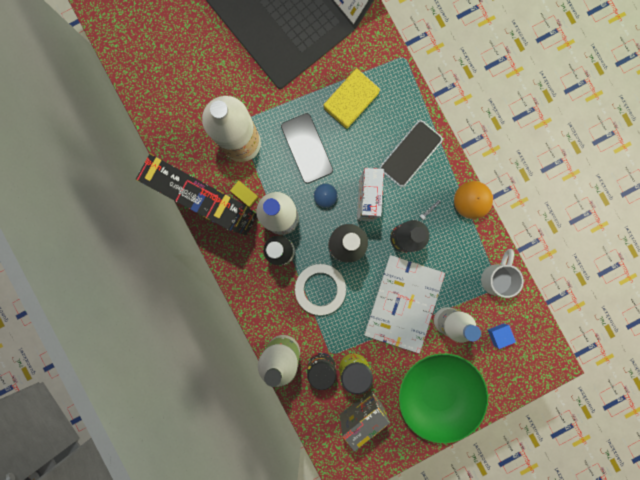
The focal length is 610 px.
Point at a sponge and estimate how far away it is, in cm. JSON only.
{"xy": [351, 98], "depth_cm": 135.4}
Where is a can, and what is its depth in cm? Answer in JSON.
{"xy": [355, 374], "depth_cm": 125.1}
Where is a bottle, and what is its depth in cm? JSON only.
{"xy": [277, 213], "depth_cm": 109.5}
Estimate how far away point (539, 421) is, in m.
2.271
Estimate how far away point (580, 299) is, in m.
2.285
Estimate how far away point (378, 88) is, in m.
1.355
